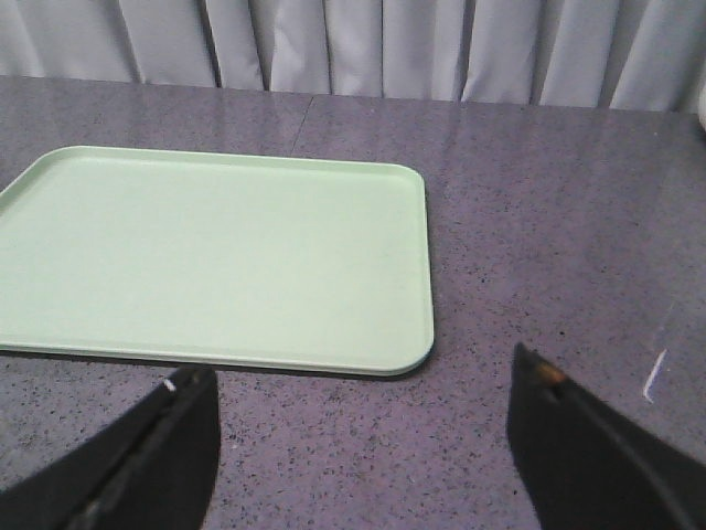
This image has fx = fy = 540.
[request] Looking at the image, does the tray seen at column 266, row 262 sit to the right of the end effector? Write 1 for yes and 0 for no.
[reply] 0
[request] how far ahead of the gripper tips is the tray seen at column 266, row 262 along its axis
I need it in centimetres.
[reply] Around 29.7cm
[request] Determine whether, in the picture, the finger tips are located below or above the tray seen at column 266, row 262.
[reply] Below
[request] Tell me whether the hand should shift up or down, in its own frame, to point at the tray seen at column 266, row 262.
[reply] Down
